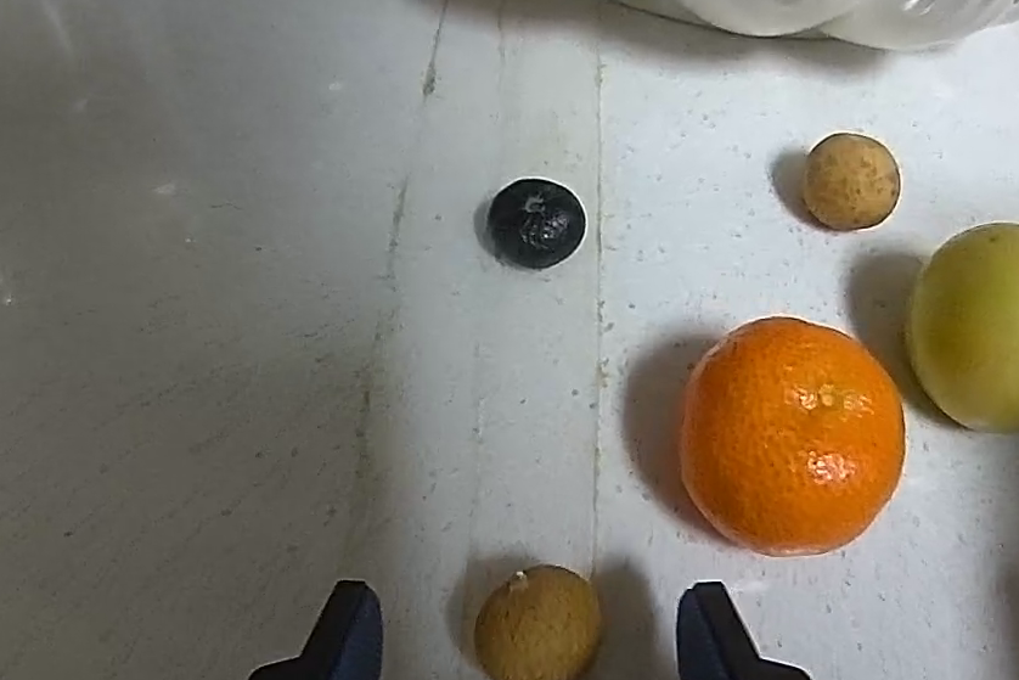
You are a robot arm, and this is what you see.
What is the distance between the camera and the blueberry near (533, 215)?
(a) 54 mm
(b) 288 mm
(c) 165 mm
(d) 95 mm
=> (c) 165 mm
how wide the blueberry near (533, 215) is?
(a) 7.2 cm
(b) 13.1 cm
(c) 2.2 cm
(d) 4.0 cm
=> (c) 2.2 cm
